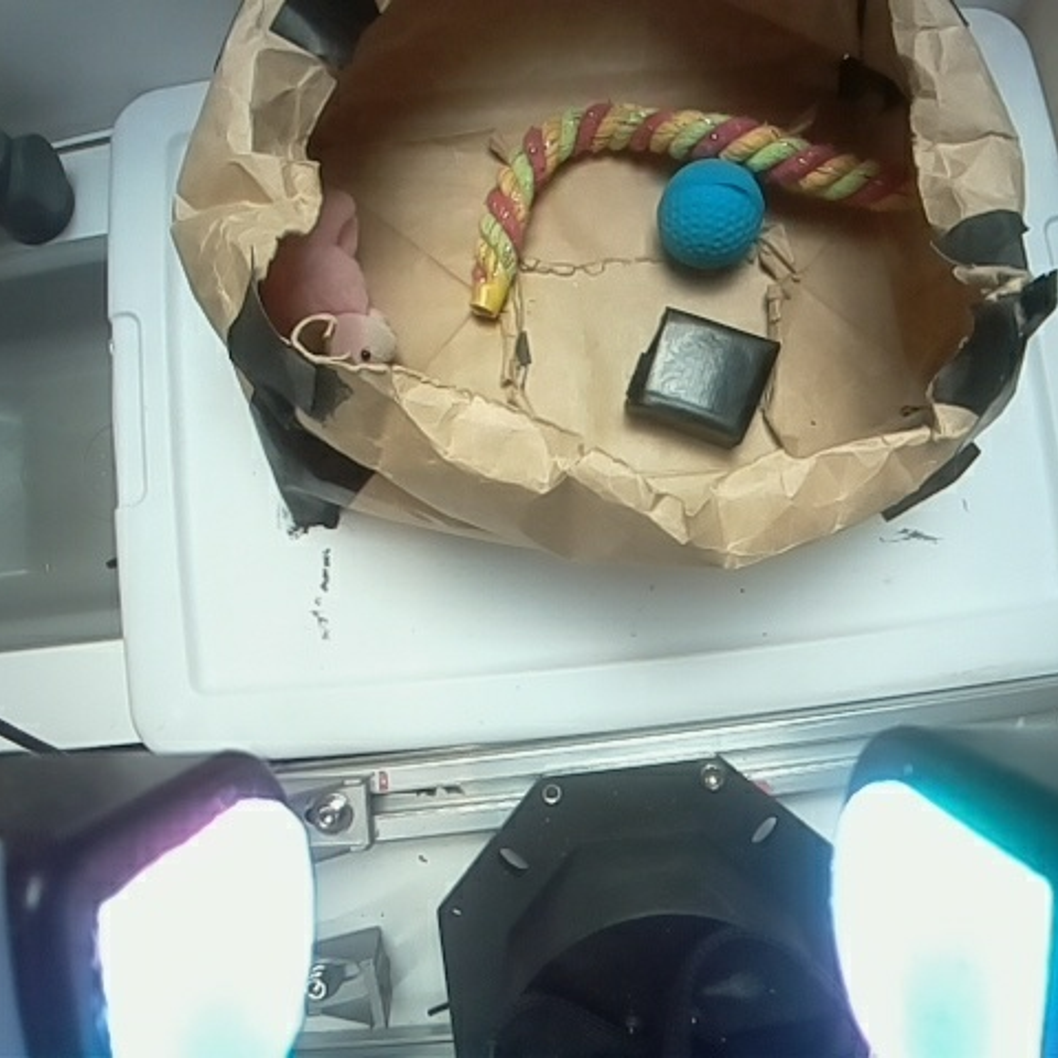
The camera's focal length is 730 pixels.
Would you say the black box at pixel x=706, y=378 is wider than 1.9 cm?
yes
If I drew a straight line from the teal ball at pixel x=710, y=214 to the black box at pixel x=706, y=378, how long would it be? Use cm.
around 6.1 cm
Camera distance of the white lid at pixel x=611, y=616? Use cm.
around 28.9 cm
